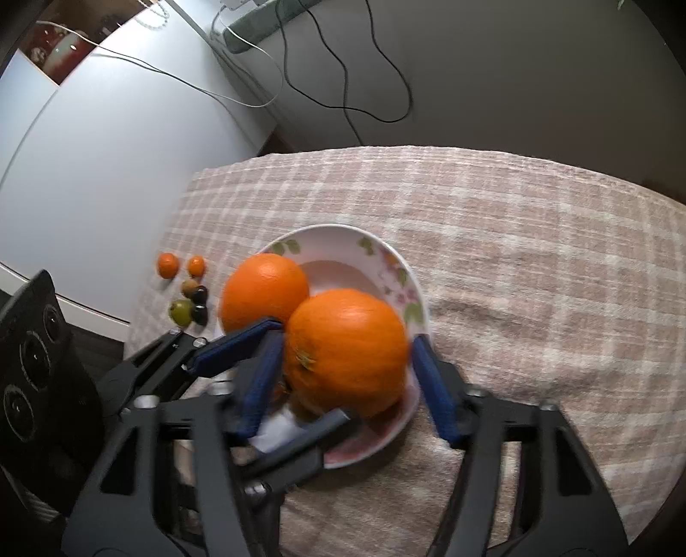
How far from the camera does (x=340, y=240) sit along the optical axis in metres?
0.20

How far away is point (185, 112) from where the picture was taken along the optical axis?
42.0cm

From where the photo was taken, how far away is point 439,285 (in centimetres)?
18.1

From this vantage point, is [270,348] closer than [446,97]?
Yes

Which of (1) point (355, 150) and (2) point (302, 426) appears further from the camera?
(1) point (355, 150)

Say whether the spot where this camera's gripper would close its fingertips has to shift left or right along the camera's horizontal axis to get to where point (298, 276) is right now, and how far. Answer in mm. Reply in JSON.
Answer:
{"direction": "left", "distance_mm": 32}

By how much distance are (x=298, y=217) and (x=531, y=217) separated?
0.22 m

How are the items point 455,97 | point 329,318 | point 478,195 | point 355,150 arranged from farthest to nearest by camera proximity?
1. point 455,97
2. point 355,150
3. point 478,195
4. point 329,318

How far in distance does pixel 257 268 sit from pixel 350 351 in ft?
0.32

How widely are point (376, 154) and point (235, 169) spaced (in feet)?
0.79

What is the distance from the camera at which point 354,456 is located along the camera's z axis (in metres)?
0.13

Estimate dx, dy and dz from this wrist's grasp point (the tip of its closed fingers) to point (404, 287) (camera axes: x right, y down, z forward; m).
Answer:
(0.036, -0.026, 0.031)

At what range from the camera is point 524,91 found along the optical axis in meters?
0.31

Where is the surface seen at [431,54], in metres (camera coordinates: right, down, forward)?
(0.150, -0.375, 0.325)

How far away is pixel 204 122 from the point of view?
18.51 inches

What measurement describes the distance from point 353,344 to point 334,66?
1.713 ft

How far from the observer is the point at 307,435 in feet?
0.26

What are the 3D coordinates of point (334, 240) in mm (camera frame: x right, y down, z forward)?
(-7, -23, 199)

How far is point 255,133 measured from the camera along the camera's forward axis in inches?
23.62

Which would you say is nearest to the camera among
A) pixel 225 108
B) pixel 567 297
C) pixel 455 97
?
pixel 567 297

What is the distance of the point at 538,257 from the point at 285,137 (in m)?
0.73

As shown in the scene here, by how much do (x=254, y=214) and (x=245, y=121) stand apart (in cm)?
42.7

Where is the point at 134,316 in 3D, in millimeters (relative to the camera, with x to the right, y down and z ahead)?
(-400, 88, 380)

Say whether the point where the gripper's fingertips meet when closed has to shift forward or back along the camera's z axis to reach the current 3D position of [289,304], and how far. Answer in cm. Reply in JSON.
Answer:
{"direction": "forward", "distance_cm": 3.7}

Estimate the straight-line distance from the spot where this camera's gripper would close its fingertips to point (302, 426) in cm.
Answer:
9.2

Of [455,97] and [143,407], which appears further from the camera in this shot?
[455,97]

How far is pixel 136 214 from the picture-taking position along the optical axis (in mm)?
391
